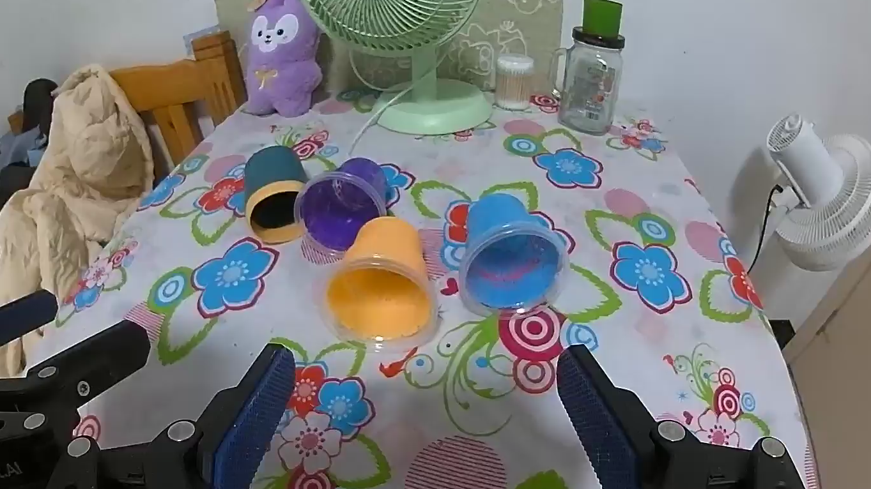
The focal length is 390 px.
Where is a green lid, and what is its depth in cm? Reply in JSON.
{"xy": [600, 20], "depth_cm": 40.4}
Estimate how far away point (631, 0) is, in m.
0.48
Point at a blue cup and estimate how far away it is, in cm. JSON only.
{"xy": [511, 265], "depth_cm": 31.5}
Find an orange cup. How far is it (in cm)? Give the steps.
Location: (380, 297)
Edges: (367, 222), (385, 345)
Size in pixels = sqrt((385 - 367)^2 + (345 - 222)^2) = 124 px
Real size ≈ 9.0 cm
Distance = focal length * real size / size in pixels = 390 * 9.0 / 124 = 28.3 cm
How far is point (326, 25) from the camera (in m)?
0.42
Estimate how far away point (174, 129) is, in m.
0.69
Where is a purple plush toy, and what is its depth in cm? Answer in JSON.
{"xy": [284, 72], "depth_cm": 53.4}
